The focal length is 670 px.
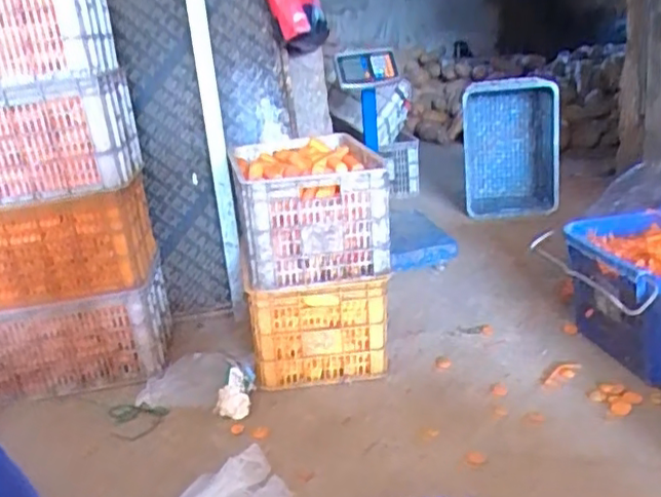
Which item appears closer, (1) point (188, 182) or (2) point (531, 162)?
(1) point (188, 182)

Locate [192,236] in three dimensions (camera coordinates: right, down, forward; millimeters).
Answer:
(-452, -39, 2194)

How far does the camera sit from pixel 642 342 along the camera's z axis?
153.0 cm

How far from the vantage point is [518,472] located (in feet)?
4.306

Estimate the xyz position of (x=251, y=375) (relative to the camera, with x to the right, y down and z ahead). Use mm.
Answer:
(-203, 328, 1732)

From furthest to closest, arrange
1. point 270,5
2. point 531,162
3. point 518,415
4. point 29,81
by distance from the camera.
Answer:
point 531,162 > point 270,5 > point 29,81 > point 518,415

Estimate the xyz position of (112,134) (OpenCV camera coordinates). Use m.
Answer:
(-0.566, -0.297, 1.739)

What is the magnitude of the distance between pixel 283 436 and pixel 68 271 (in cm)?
71.7

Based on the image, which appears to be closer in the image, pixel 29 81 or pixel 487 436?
pixel 487 436

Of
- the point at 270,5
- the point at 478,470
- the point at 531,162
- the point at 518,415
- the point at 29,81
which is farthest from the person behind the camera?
the point at 531,162

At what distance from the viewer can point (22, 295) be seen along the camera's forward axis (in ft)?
5.780

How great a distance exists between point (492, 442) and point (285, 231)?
2.180ft

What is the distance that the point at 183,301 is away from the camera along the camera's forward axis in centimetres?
224.8

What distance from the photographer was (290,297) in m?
1.635

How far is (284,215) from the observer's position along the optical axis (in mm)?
1606

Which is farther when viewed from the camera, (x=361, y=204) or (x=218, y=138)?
(x=218, y=138)

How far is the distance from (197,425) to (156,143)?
40.68 inches

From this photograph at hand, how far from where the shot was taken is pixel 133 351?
5.906 feet

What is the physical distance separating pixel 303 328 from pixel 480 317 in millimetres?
613

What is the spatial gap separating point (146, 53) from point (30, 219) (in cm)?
91.9

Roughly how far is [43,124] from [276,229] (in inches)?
25.67

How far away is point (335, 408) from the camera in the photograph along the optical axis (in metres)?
1.596

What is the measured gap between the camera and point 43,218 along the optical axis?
172.6 centimetres
